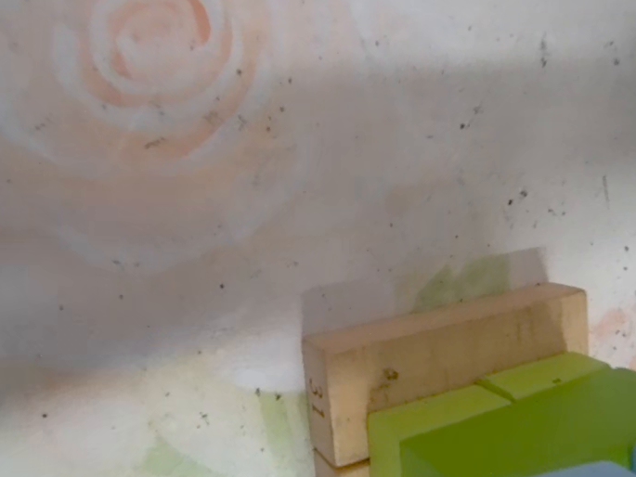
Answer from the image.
1. Say whether point [540, 404] sits closer to the lens than point [565, 54] does. Answer yes or no.
Yes
2. Say whether point [559, 470] sits closer to the lens than point [436, 315] does. Answer yes or no.
Yes
3. Find the depth of point [271, 163].
0.14 m
4. please estimate depth for point [282, 99]
0.14 m
5. What is the distance between the camera and point [188, 185]?
0.13 m
